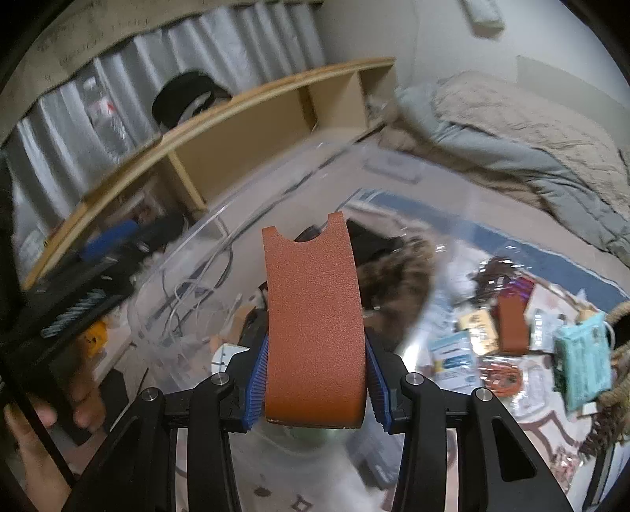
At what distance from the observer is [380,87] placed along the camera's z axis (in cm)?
91.1

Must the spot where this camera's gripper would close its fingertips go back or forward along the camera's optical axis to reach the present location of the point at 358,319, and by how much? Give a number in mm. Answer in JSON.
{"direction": "back", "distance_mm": 20}

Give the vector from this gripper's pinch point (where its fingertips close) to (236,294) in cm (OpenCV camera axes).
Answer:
(-15.9, 0.9, 33.0)

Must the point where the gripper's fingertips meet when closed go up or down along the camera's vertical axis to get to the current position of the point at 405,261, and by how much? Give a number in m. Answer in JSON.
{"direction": "up", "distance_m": 0.046}

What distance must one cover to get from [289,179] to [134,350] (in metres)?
0.521

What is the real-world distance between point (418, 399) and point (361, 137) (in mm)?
942

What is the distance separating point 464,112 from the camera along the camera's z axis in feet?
1.564

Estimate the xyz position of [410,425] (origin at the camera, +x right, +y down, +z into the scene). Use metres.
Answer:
(0.029, 0.048, 0.060)

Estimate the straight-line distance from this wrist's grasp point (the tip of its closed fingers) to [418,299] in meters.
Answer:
0.108

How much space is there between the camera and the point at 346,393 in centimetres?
9.5

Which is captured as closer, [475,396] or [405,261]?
[475,396]

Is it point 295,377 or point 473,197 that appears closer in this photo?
point 295,377

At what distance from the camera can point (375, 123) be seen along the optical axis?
84.4 centimetres

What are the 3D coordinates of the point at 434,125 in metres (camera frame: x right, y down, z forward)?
(0.324, -0.403, 0.526)

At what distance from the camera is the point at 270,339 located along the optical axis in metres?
0.106

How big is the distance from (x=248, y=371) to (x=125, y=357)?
59.1 cm

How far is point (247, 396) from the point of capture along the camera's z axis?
2.82 inches

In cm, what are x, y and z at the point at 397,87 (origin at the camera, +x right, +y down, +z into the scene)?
(38.1, -86.9, 86.5)

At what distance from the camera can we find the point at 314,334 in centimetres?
10.7

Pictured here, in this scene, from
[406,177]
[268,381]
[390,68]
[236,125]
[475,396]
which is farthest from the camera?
[390,68]

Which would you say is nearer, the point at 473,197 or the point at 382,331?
the point at 382,331

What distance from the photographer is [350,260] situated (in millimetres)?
120

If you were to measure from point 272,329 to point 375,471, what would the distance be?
8.95 inches

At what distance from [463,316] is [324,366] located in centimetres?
31.3

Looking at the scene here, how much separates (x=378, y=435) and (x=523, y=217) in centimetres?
59.1

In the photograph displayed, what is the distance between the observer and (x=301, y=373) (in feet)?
0.326

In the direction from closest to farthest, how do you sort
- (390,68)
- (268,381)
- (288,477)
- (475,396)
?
(475,396) → (268,381) → (288,477) → (390,68)
